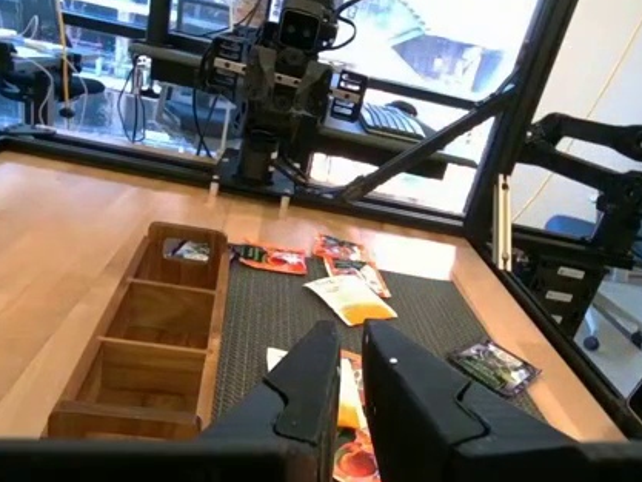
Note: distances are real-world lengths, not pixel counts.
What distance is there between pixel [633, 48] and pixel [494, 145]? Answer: The straight-line distance between pixel [633, 48] and pixel [494, 145] is 243.4 cm.
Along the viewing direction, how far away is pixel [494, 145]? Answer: The distance between the lens and pixel [494, 145] is 75.2 cm.
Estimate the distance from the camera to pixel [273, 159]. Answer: The camera is separated from pixel [273, 159] by 75.1 cm.
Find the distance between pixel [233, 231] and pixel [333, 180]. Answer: The distance separating pixel [233, 231] and pixel [333, 180] is roughly 25.5 cm.
